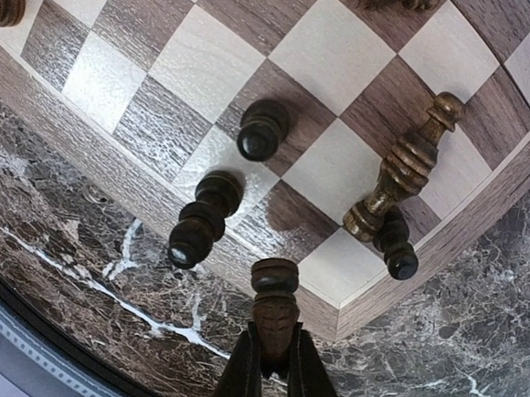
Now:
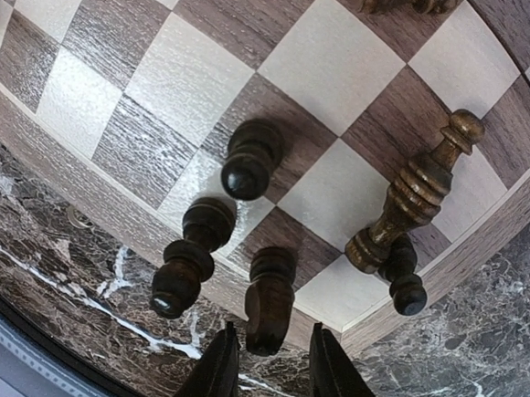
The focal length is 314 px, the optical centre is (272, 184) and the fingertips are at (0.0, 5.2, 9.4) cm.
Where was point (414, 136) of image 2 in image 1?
[404, 117]
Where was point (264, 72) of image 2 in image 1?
[274, 58]
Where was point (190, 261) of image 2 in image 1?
[204, 219]
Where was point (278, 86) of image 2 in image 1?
[285, 70]
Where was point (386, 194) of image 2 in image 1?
[379, 169]
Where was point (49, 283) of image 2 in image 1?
[55, 266]
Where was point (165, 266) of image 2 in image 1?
[182, 223]
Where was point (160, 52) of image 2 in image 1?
[183, 39]
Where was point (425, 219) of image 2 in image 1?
[414, 188]
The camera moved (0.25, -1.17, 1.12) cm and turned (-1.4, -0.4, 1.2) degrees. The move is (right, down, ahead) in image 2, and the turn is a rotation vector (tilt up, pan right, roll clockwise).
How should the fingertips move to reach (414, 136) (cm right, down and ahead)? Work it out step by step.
Match in image 1: (404, 117)
Lens distortion: significant, but it mostly cancels in the depth
With the camera's turn undone = (404, 117) rotated by (1.4, 0.4, -1.2) degrees = (406, 106)
Disparity in y = 106 - 136 = -30 px
Pixels from centre = 106 - 184 = -78 px
Depth = (focal length * move down - pixels from centre * move ahead) / disparity = (314 * (-1.17) - (-78) * 1.12) / (-30) = (-367.38 - (-87.36)) / (-30) = -280.02 / (-30) = 9.3 cm
Right of the camera ≈ 4.6 cm
Down from the camera ≈ -1.5 cm
Offset = (right, down, depth) - fingertips = (4.6, -1.5, 9.3) - (0.0, 5.2, 9.4) = (4.6, -6.7, -0.1) cm
Between the fingers? no
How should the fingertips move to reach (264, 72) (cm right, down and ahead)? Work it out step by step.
Match in image 1: (274, 58)
Lens distortion: too large to triangulate
Depth ≈ 8.3 cm
Right of the camera = (x - centre x) * depth / focal length = (264 - 272) * 8.3 / 314 = -0.2 cm
Down from the camera = (y - centre y) * depth / focal length = (72 - 184) * 8.3 / 314 = -3.0 cm
Offset = (right, down, depth) - fingertips = (-0.2, -3.0, 8.3) - (0.0, 5.2, 9.4) = (-0.2, -8.2, -1.1) cm
Between the fingers? no
